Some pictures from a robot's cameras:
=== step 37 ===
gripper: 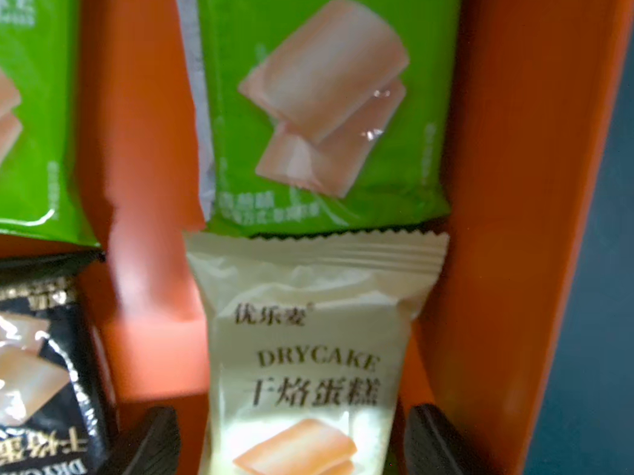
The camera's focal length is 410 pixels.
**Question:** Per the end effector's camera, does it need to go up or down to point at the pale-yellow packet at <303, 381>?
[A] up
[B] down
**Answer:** A

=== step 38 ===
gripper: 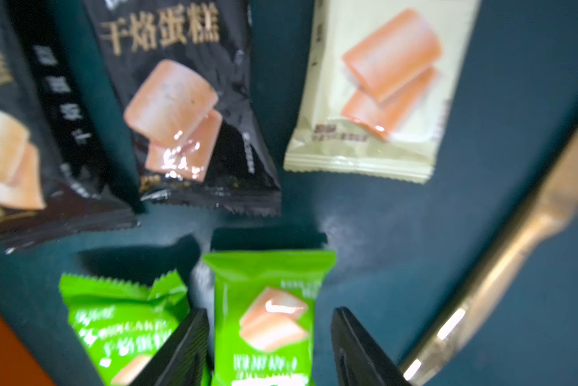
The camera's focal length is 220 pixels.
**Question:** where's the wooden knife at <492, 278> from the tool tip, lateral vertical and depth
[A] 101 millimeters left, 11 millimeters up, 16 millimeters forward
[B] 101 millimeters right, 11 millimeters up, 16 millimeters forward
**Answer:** B

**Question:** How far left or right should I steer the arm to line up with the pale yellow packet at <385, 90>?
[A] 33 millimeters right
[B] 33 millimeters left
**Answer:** A

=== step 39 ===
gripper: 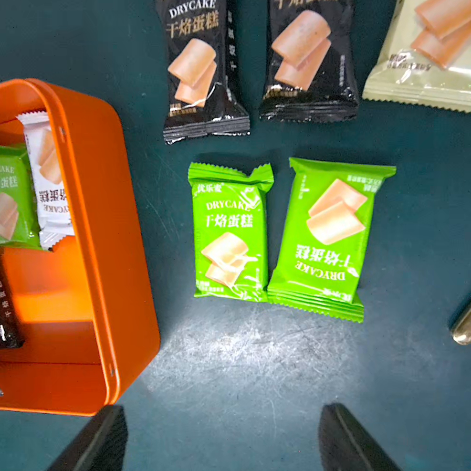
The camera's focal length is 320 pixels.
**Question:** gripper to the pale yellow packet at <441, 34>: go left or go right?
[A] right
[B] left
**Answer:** A

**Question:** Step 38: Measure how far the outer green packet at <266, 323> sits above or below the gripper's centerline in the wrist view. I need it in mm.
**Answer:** 2 millimeters up

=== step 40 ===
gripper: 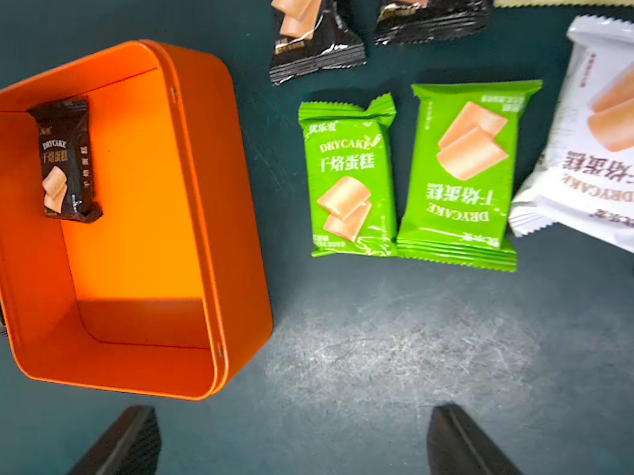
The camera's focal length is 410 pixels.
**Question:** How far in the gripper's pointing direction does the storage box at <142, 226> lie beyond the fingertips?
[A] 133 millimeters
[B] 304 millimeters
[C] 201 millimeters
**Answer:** C

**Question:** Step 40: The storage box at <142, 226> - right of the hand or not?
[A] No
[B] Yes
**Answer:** A

